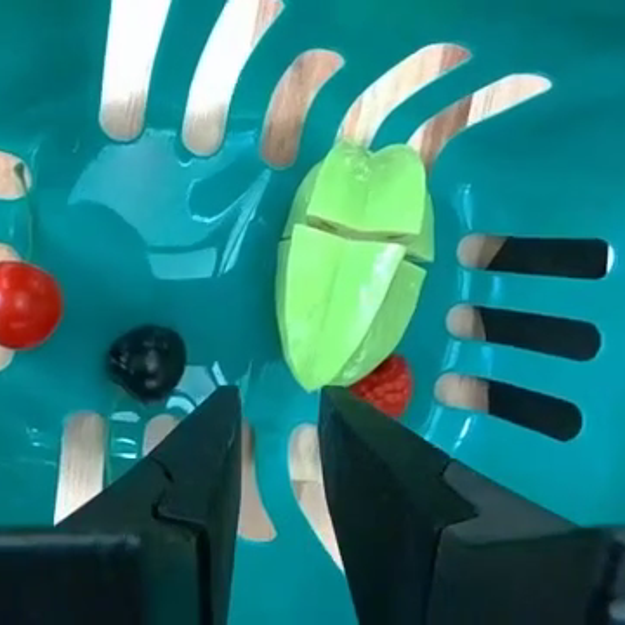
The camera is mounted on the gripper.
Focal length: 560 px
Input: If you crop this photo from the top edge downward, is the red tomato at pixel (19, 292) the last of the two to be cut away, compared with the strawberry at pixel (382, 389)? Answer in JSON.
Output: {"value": "no"}
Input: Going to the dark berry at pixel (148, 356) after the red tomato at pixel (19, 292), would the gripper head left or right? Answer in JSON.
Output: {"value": "right"}
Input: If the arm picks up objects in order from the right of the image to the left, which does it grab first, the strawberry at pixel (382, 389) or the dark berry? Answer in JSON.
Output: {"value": "the strawberry"}
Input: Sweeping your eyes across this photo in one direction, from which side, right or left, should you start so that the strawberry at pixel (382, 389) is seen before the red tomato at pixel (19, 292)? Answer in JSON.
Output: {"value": "right"}
